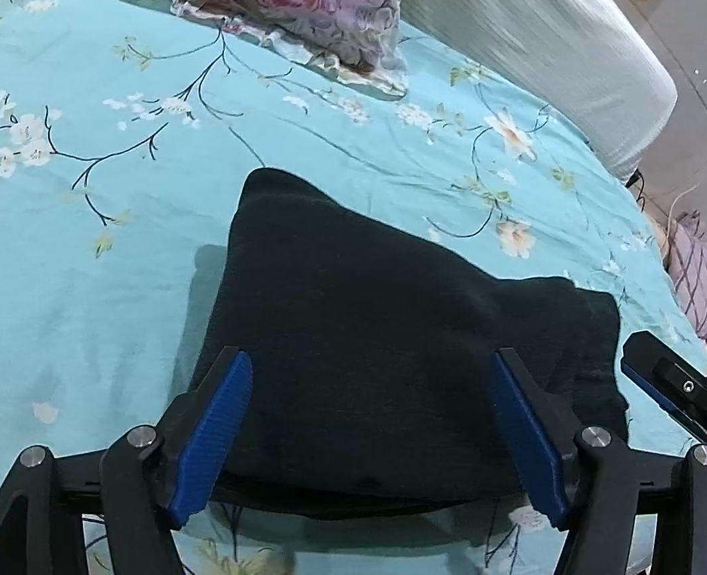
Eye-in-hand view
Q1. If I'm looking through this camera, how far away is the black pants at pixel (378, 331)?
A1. 183 millimeters.

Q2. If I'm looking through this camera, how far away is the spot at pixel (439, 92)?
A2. 529 millimeters.

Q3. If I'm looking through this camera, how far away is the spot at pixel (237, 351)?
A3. 111 millimeters.

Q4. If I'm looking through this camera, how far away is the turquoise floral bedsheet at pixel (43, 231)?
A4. 180 millimeters.

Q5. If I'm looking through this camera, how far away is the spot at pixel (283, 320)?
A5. 169 millimeters.

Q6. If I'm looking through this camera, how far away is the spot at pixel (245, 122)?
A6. 314 millimeters.

